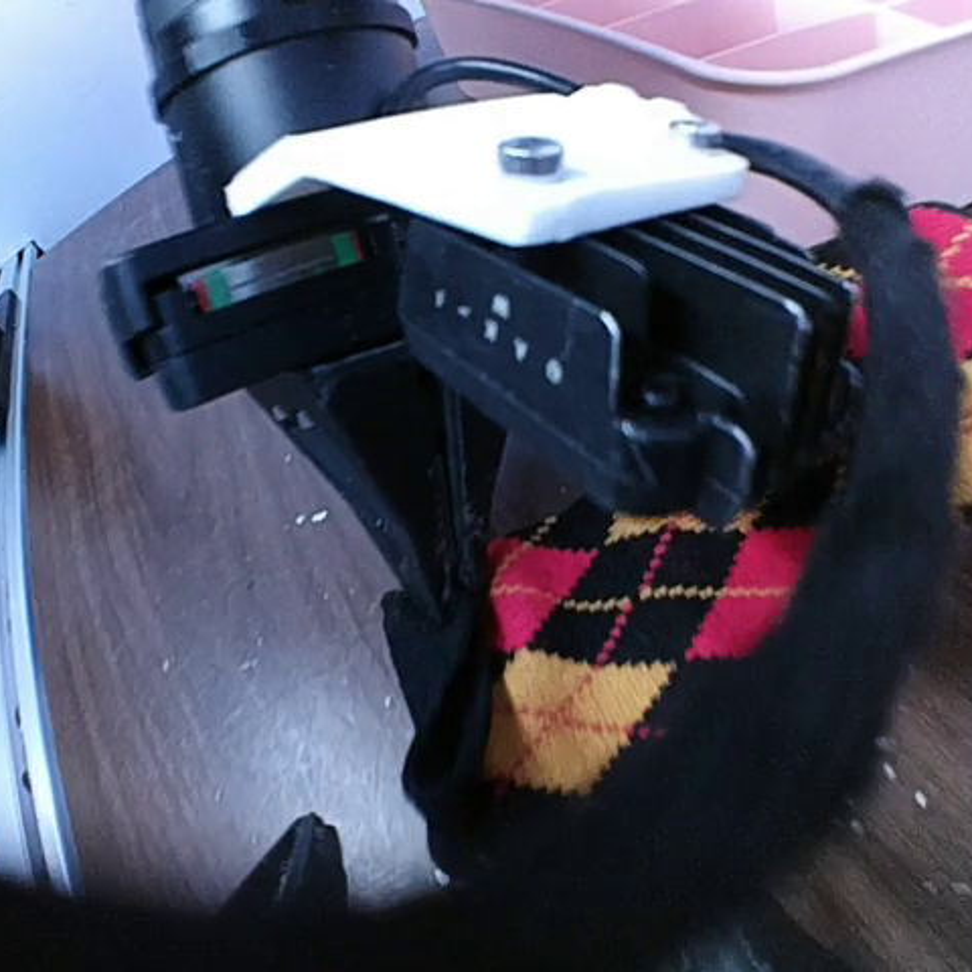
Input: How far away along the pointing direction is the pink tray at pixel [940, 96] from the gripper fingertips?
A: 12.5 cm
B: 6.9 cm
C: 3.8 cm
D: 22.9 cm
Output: A: 12.5 cm
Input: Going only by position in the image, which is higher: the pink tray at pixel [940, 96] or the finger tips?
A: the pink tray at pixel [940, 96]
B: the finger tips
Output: A: the pink tray at pixel [940, 96]
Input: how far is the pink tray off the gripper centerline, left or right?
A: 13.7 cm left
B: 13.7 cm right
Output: B: 13.7 cm right
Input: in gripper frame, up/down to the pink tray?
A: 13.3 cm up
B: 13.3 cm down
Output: A: 13.3 cm up
